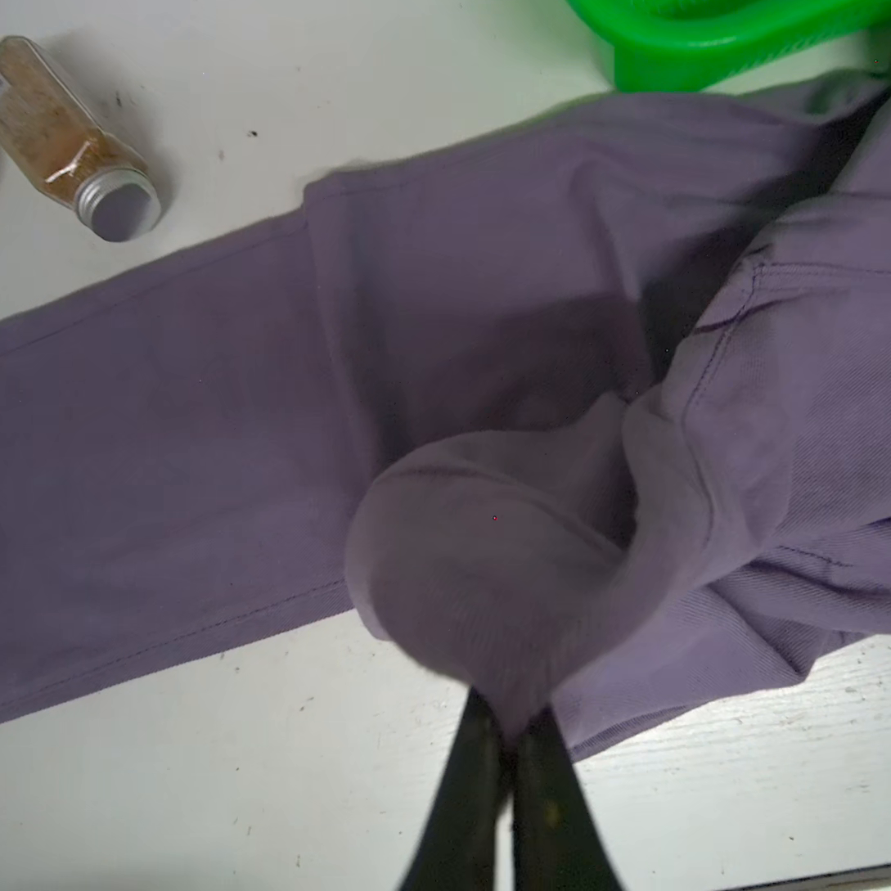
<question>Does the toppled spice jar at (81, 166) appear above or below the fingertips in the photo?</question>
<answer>above</answer>
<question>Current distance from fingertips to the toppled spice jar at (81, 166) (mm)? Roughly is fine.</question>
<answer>361 mm</answer>
